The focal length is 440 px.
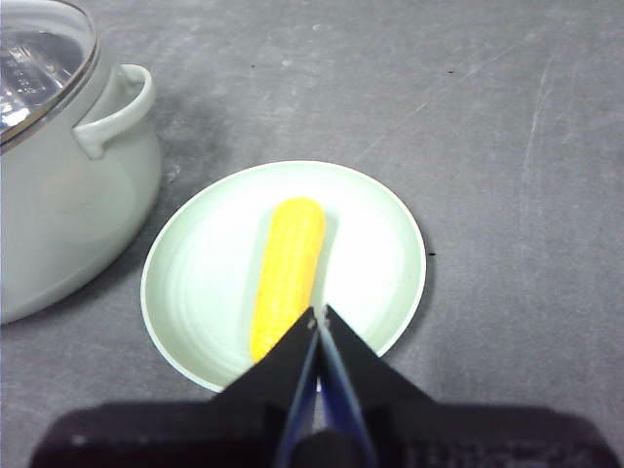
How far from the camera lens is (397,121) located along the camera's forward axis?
43.7 cm

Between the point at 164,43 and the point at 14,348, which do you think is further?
the point at 164,43

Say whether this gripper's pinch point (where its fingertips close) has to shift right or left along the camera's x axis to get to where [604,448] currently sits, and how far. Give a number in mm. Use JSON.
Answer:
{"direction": "right", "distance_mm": 36}

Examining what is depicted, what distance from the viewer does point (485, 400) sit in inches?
10.47

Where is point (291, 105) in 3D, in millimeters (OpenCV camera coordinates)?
(-31, -136, 469)

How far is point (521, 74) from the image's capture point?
46.3cm

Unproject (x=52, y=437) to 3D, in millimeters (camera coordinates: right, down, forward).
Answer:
(-32, 24, 52)

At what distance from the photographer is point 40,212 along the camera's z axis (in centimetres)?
26.7

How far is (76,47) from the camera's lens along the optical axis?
33.9cm

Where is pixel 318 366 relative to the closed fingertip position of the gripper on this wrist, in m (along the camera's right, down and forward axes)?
(0.000, 0.009, -0.019)

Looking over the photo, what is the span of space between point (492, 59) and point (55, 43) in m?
0.426

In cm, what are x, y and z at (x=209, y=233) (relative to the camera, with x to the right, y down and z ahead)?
(-9.0, 0.1, 35.6)

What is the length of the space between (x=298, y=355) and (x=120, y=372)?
9.80 inches

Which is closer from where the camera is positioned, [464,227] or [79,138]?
[79,138]

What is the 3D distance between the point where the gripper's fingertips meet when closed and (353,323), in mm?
174

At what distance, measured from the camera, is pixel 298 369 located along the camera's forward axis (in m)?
0.091

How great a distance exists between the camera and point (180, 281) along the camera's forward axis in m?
0.331

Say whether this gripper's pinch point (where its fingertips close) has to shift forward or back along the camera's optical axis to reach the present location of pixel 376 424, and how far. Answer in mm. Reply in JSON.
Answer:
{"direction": "back", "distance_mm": 68}

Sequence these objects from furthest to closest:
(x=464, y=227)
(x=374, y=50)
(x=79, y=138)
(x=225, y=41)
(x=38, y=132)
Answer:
(x=225, y=41)
(x=374, y=50)
(x=464, y=227)
(x=79, y=138)
(x=38, y=132)

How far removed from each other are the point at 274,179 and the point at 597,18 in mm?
448

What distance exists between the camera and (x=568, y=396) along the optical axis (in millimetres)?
263

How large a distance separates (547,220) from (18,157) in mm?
360

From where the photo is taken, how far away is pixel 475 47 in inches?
19.85

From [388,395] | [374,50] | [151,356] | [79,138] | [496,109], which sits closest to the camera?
[388,395]

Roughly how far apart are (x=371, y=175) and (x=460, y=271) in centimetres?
12.1

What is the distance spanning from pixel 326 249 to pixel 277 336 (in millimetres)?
98

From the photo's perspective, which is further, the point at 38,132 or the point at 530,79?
the point at 530,79
